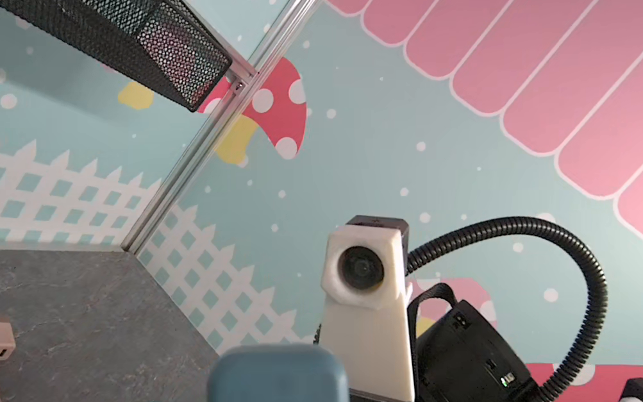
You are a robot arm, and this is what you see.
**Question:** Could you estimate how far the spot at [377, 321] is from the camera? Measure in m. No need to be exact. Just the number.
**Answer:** 0.20

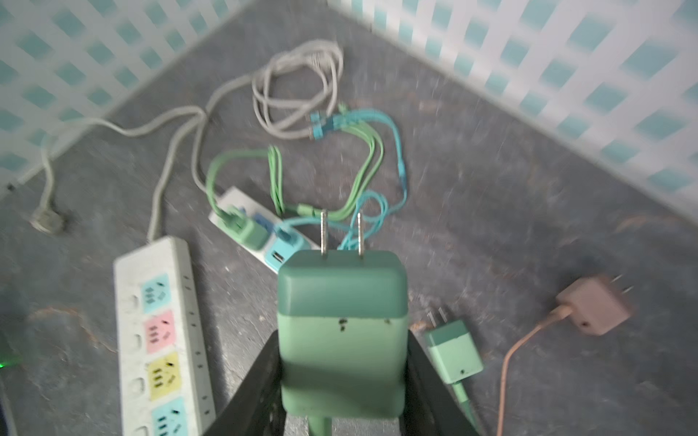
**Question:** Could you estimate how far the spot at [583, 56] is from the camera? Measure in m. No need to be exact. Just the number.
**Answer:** 0.29

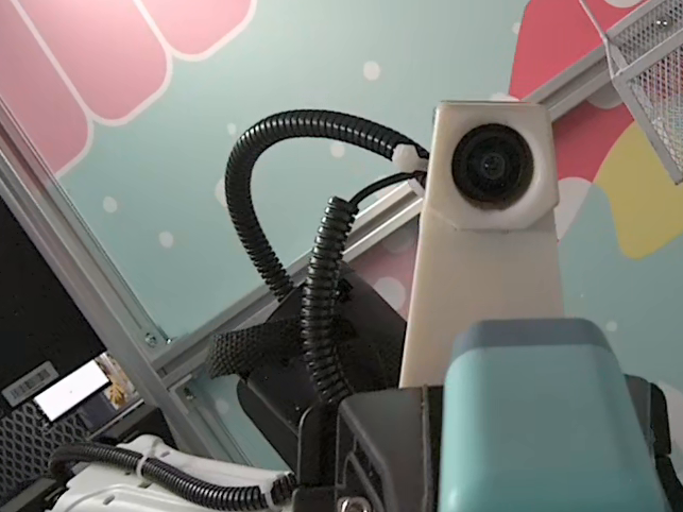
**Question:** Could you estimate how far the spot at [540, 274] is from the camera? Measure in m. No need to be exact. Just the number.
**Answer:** 0.19

